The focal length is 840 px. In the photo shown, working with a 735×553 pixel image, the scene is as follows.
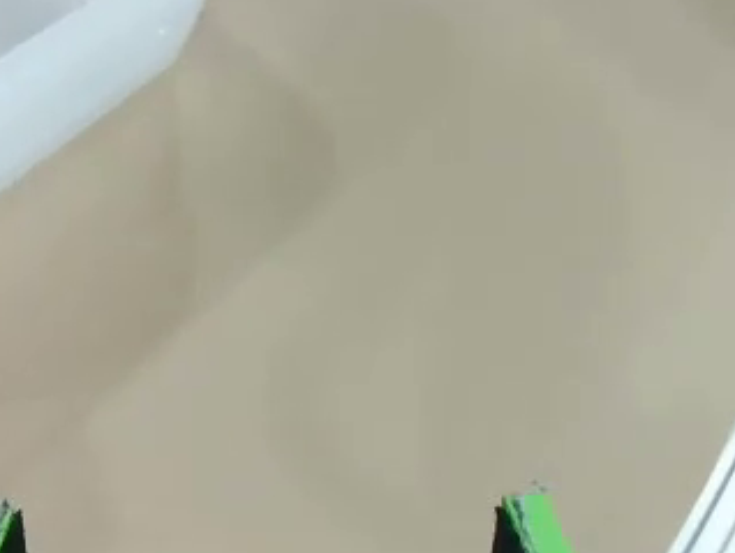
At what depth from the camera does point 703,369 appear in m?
0.472

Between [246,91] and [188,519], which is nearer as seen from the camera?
[188,519]

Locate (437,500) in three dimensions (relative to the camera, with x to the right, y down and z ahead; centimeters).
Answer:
(3.4, 10.4, 38.1)

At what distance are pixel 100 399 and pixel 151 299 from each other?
5.3 centimetres

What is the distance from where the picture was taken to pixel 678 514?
0.425m

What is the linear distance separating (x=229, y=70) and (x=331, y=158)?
7.5cm

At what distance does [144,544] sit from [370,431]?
0.382ft

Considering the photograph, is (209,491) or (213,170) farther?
(213,170)

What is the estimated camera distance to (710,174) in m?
0.544

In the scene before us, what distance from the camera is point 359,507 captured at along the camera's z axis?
368 mm

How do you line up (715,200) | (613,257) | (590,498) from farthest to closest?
1. (715,200)
2. (613,257)
3. (590,498)

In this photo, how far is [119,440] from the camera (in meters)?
0.343

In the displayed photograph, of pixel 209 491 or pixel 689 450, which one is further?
pixel 689 450

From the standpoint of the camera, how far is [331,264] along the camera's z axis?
413mm

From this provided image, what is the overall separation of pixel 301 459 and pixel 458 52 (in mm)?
274

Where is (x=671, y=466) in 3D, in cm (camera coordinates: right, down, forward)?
(16.9, 10.3, 43.5)

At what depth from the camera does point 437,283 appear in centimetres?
43.1

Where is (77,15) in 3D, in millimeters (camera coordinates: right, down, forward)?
(-107, -99, 292)

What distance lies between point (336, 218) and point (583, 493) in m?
0.189

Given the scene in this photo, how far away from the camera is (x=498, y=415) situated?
0.411 metres

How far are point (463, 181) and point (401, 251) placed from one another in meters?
0.063

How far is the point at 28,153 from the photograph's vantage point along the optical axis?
36.4cm

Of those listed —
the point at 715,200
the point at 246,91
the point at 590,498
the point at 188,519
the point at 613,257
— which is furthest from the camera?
the point at 715,200
